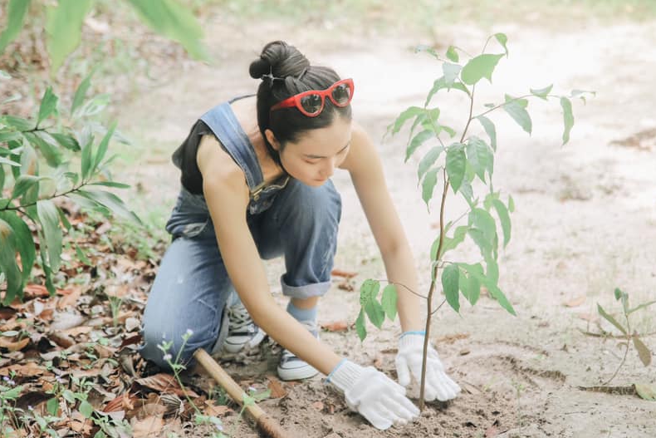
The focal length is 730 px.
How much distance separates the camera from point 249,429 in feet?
6.12

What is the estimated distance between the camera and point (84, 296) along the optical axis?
2505 mm

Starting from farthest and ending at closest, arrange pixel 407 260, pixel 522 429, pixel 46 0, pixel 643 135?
pixel 46 0 > pixel 643 135 > pixel 407 260 > pixel 522 429

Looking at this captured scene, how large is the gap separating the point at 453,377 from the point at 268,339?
2.06 ft

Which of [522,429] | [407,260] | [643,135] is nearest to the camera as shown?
[522,429]

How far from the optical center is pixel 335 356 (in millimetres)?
1917

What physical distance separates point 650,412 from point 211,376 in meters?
1.15

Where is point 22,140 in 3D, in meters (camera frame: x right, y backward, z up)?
(-0.77, -1.83, 0.20)

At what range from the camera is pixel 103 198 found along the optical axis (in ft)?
5.67

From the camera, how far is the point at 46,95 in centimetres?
183

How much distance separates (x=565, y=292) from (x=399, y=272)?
0.76 m

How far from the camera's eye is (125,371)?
2.10m

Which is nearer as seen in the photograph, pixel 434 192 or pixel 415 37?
pixel 434 192

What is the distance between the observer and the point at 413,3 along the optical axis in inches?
265

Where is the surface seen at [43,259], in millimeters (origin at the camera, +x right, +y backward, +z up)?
(-678, -1720, -97)

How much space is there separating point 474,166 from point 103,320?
142 centimetres

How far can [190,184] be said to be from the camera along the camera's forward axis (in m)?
2.15

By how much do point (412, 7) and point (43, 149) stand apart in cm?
525

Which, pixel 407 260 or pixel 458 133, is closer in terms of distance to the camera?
pixel 407 260

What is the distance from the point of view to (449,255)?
2994 millimetres

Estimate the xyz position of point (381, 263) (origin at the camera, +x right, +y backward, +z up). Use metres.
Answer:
(0.21, -2.88, -0.17)

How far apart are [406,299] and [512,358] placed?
354 millimetres

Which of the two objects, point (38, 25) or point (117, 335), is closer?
point (117, 335)
